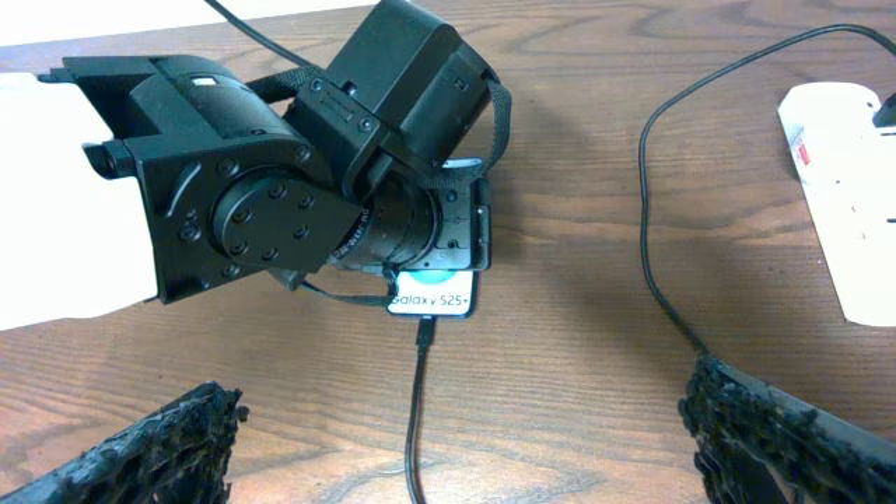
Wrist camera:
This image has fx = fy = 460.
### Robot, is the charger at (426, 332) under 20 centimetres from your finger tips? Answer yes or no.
No

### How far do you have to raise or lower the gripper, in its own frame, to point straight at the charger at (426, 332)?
Down by 14.4 centimetres

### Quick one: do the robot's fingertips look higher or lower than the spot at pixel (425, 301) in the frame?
Lower

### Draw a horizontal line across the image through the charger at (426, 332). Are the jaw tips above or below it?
Below

